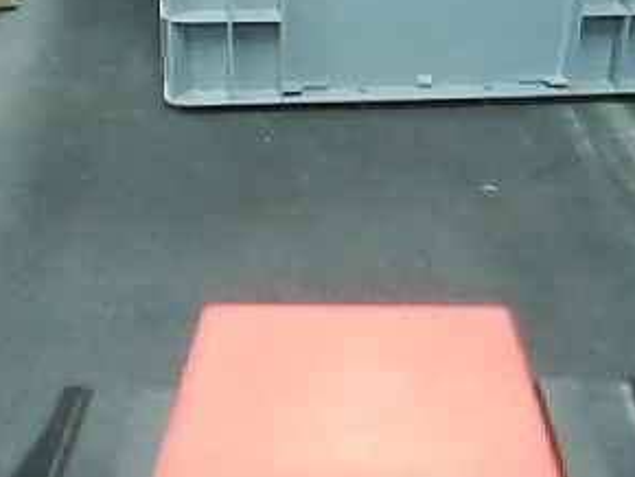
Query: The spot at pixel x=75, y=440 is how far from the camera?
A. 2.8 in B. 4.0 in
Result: B. 4.0 in
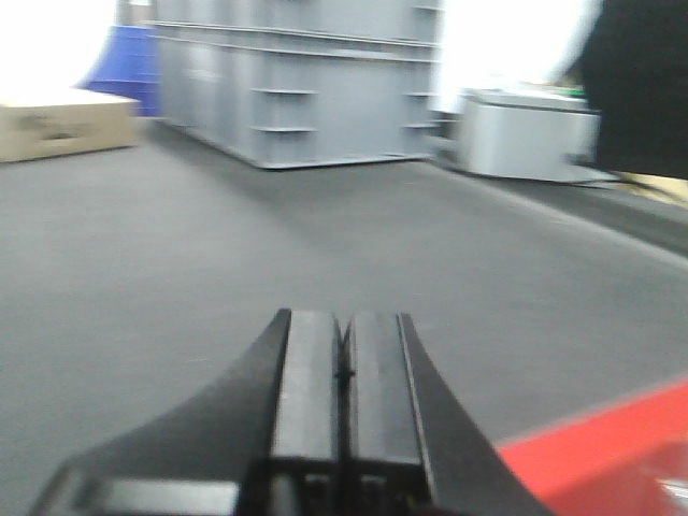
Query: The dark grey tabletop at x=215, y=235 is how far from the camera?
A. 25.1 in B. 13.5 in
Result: A. 25.1 in
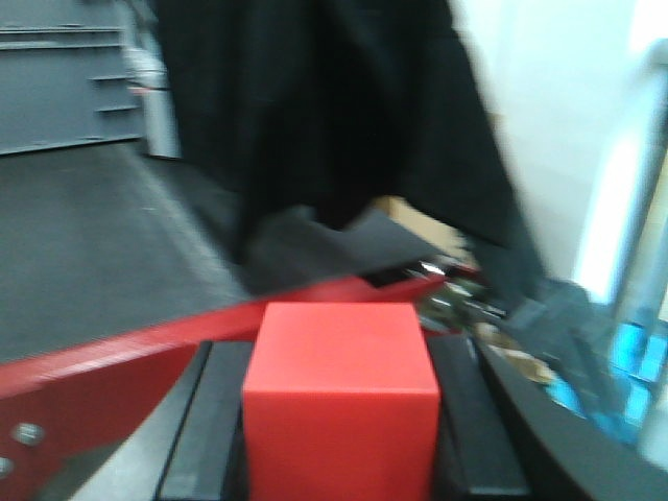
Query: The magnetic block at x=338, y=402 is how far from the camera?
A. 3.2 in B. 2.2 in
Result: A. 3.2 in
